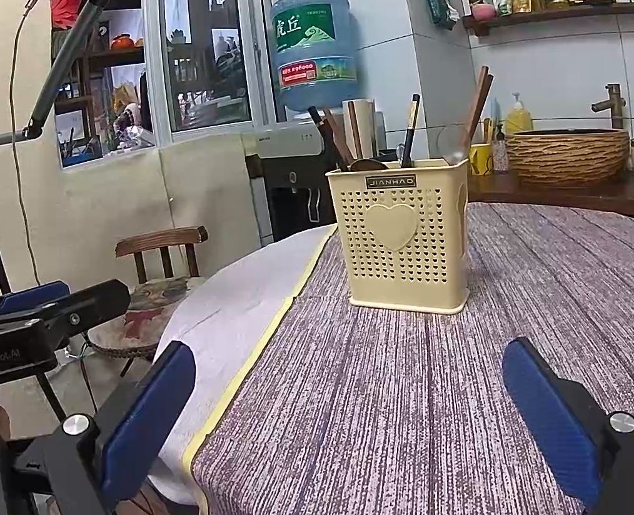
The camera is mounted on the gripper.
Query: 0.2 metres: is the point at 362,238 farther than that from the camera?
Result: yes
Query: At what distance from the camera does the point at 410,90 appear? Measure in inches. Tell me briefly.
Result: The point at 410,90 has a depth from the camera of 41.3 inches.
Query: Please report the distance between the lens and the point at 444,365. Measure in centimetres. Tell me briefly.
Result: The range from the camera to the point at 444,365 is 29.8 centimetres.
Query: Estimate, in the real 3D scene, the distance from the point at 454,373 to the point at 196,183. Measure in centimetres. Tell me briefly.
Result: The distance of the point at 454,373 from the point at 196,183 is about 101.8 centimetres.
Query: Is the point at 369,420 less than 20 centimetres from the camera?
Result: no
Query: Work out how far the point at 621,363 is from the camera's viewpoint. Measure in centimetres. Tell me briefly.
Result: The distance from the camera to the point at 621,363 is 22.9 centimetres.
